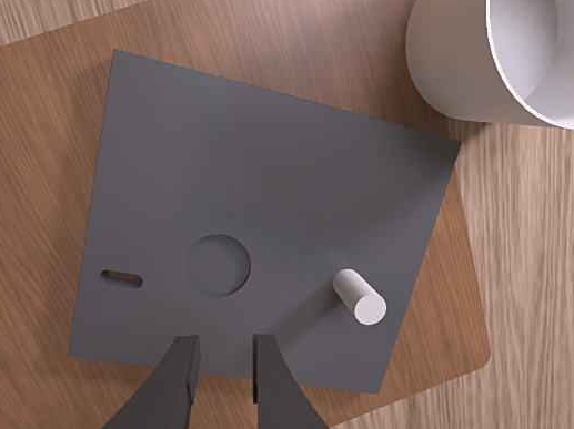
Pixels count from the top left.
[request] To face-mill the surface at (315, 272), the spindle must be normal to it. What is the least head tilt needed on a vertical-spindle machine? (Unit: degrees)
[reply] 0°
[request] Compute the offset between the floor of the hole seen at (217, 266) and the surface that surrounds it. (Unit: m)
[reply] 0.005 meters
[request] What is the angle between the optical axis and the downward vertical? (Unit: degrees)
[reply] 17°
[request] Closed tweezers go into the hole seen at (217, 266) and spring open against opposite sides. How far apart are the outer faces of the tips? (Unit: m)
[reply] 0.042 meters
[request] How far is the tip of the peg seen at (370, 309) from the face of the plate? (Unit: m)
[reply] 0.038 meters
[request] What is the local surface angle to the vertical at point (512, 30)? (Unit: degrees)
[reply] 90°
